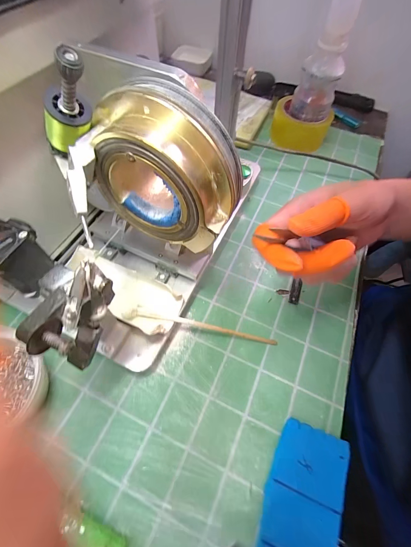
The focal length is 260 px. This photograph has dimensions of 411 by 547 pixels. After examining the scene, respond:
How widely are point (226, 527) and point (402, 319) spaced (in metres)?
0.305

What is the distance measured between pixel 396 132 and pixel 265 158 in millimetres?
342

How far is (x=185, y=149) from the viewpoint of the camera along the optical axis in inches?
6.32

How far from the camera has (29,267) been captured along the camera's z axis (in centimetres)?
24.0

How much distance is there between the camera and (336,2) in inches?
12.58

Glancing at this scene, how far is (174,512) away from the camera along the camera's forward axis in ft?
0.690

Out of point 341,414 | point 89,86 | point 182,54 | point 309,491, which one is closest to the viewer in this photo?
point 89,86

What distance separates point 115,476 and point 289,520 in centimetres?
14.7

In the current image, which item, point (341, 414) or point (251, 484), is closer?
point (251, 484)

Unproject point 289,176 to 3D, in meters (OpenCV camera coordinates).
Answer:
(0.139, -0.161, 0.425)

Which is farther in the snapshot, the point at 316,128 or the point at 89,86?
the point at 316,128

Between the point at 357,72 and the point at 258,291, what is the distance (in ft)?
1.539

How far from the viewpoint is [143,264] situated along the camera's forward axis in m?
0.306

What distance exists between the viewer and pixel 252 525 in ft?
0.688

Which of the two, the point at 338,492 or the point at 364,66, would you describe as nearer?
the point at 338,492

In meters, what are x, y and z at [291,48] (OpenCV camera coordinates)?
(0.135, -0.352, 0.403)

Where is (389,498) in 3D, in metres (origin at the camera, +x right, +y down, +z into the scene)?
(0.187, 0.229, 0.262)

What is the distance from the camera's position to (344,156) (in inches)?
17.94

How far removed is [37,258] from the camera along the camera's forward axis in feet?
0.790

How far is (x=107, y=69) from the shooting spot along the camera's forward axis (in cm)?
17.2

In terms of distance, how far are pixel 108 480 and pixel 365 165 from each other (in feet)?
1.843

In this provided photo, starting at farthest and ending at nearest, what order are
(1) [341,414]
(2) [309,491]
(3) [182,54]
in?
(3) [182,54], (1) [341,414], (2) [309,491]

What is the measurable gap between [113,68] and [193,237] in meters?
0.123
